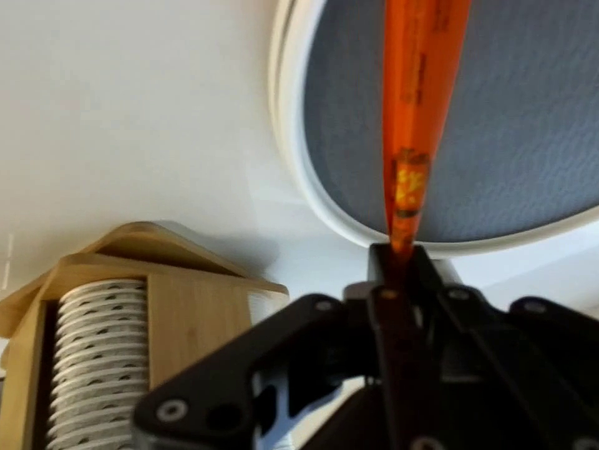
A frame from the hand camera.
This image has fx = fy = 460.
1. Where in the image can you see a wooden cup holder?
(197, 324)
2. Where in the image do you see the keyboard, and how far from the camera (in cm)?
Keyboard not visible.
